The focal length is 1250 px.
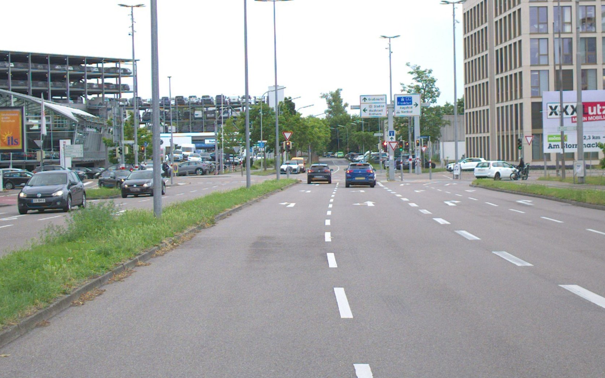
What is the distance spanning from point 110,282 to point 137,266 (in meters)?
2.30

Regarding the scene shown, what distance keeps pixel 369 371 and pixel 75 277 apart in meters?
5.92

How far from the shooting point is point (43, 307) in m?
11.7

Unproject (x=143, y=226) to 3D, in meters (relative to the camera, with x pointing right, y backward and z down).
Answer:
(-2.99, -23.42, 0.70)

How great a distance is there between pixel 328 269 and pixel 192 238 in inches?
265

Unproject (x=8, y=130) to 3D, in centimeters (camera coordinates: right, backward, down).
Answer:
(-1815, -7690, -358)

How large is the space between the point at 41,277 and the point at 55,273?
1045 millimetres

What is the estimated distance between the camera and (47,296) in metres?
12.3

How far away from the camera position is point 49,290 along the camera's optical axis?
12568 millimetres

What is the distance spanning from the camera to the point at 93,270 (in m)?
15.2

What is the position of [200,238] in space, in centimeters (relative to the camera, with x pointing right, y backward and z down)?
(-196, -2381, 95)

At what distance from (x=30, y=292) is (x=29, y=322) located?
1312 mm

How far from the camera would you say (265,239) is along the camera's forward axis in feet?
78.0

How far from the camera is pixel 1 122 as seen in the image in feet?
252

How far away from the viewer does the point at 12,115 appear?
76839mm

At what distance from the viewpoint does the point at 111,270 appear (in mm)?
15830

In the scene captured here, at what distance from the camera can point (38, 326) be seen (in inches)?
439

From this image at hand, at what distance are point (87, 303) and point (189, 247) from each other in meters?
8.52
